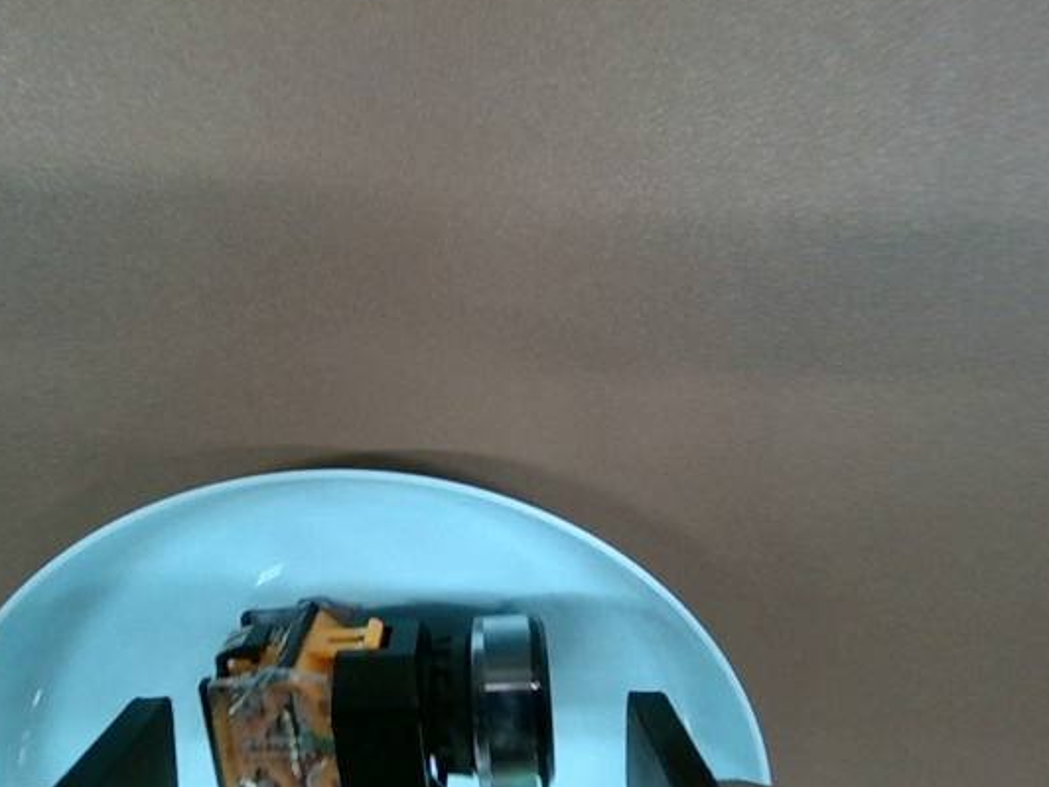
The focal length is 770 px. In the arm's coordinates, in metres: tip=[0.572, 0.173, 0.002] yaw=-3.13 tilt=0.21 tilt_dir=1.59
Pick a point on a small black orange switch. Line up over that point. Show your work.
Small black orange switch: at (377, 715)
Spot straight below the gripper: (405, 709)
Error right in the picture ≈ -0.004 m
Error up in the picture ≈ 0.012 m
Picture right, in the arm's axes = (cos(yaw), sin(yaw)) = (cos(-3.13), sin(-3.13)) = (-1.000, -0.012)
Picture up, in the arm's axes = (-sin(yaw), cos(yaw)) = (0.012, -1.000)
Move = error right × picture right + error up × picture up = -0.004 × (-1.000, -0.012) + 0.012 × (0.012, -1.000) = (0.004, -0.012) m
Target = tip + move = (0.572, 0.173) + (0.004, -0.012) = (0.576, 0.161) m
Length of the move = √(0.004² + (-0.012)²) = 0.013 m
Lined up already (within 0.02 m)? 0.013 < 0.02, so yes
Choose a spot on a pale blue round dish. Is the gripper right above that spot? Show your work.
Pale blue round dish: at (34, 667)
Spot straight below the gripper: (405, 709)
Error right in the picture ≈ -0.083 m
Error up in the picture ≈ 0.007 m
Picture right, in the arm's axes = (cos(yaw), sin(yaw)) = (cos(-3.13), sin(-3.13)) = (-1.000, -0.012)
Picture up, in the arm's axes = (-sin(yaw), cos(yaw)) = (0.012, -1.000)
Move = error right × picture right + error up × picture up = -0.083 × (-1.000, -0.012) + 0.007 × (0.012, -1.000) = (0.083, -0.006) m
Target = tip + move = (0.572, 0.173) + (0.083, -0.006) = (0.655, 0.167) m
Length of the move = √(0.083² + (-0.006)²) = 0.083 m
Lined up (within 0.02 m)? 0.083 ≥ 0.02, so no
